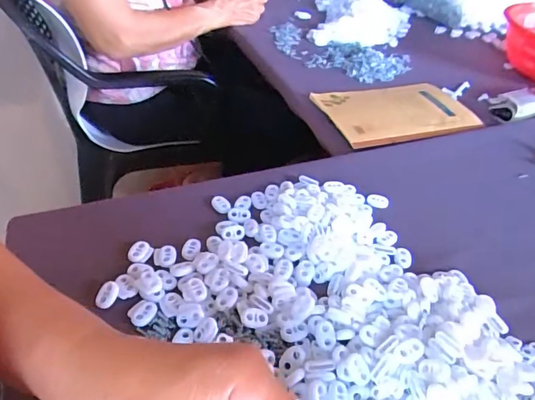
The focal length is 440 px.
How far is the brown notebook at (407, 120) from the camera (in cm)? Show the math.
Endpoints: (309, 96), (482, 125)
Actual size: about 25.4 cm
Size in pixels = sqrt((482 - 309)^2 + (125 - 96)^2) = 175 px
Depth = focal length * actual size / size in pixels = 440 * 25.4 / 175 = 63.9 cm
